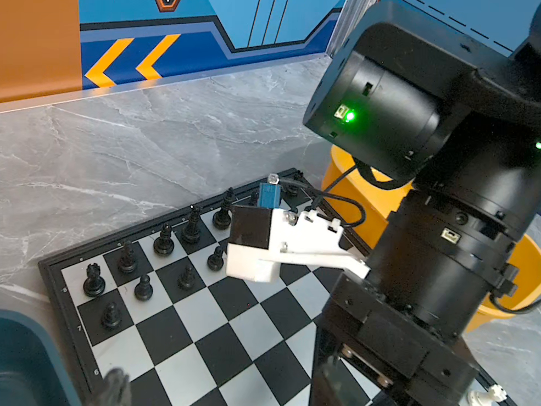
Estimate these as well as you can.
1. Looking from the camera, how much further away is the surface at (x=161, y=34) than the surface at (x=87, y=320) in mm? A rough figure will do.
271 mm.
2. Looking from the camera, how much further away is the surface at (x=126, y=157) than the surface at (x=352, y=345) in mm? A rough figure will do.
237 mm.
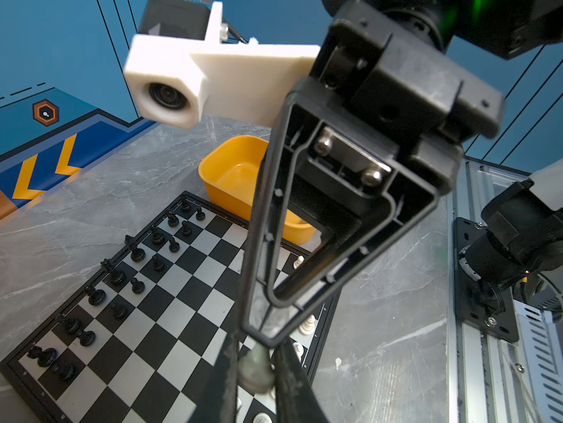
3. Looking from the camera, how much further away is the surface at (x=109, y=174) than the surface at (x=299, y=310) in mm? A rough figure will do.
391 mm.
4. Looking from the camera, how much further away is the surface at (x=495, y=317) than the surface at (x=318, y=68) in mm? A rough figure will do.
271 mm.
